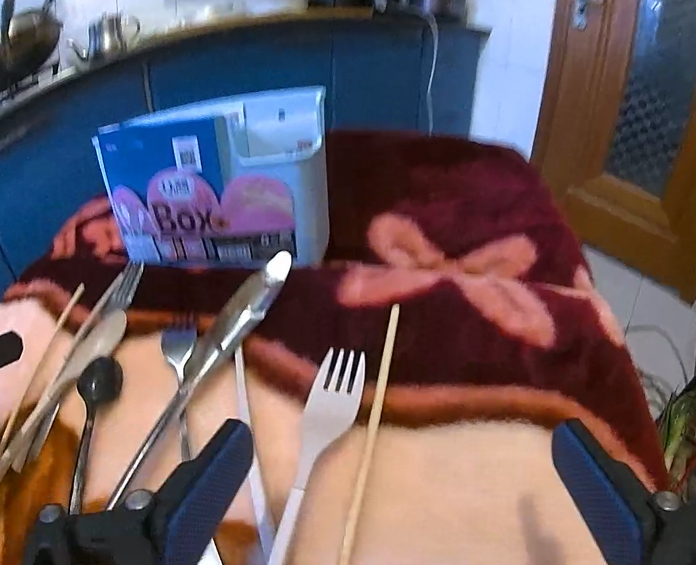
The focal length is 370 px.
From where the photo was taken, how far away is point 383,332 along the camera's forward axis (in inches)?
8.23

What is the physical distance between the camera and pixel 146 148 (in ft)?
0.721

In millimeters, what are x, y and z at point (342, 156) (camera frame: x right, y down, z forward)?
(-9, -152, 434)

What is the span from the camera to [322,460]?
5.97 inches

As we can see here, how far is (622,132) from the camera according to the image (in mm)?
973

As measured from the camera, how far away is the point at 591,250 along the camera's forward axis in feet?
4.117

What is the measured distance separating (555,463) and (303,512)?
0.101 metres

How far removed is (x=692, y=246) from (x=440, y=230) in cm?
132.9

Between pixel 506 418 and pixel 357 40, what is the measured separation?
0.999 metres

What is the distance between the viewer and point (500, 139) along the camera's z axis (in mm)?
1377

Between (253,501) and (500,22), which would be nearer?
(253,501)

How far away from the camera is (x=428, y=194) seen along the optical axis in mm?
342

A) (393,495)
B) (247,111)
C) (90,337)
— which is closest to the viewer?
(393,495)

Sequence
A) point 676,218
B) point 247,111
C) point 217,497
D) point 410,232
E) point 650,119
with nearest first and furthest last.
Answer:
point 217,497 → point 247,111 → point 410,232 → point 650,119 → point 676,218

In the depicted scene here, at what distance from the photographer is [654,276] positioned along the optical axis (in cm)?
108.7

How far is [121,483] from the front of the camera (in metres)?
0.137

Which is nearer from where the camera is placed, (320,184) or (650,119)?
(320,184)

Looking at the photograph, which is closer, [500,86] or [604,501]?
[604,501]

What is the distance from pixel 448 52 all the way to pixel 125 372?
1343 millimetres

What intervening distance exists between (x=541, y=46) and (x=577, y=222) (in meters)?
0.719

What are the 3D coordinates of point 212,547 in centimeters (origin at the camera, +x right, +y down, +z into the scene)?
(-6.1, 10.6, 11.8)

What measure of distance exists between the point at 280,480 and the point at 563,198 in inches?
58.08

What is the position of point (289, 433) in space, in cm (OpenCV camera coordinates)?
(-2.9, 7.0, 16.4)
